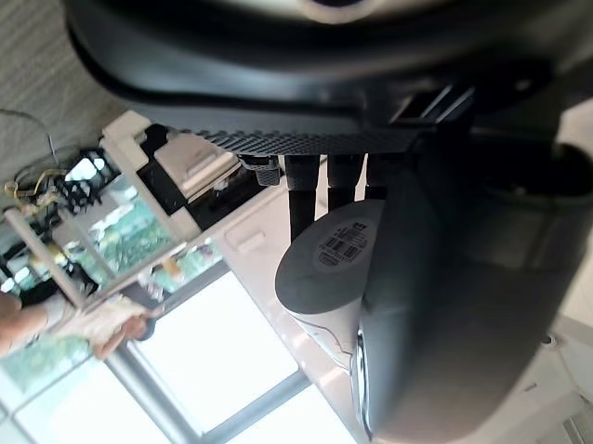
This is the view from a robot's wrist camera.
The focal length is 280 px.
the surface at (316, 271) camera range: 4.2 inches
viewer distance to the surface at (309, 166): 4.8 inches
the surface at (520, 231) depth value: 1.5 inches
